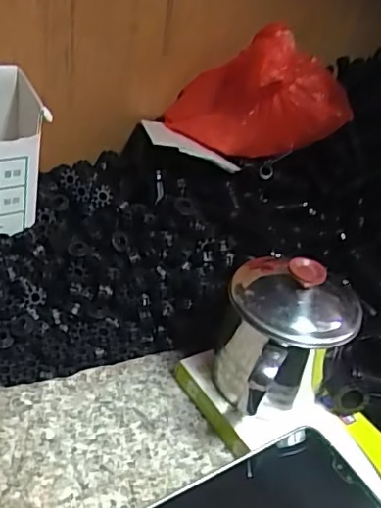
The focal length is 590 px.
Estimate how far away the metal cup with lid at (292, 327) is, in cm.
37.4
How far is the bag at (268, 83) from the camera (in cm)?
54.0
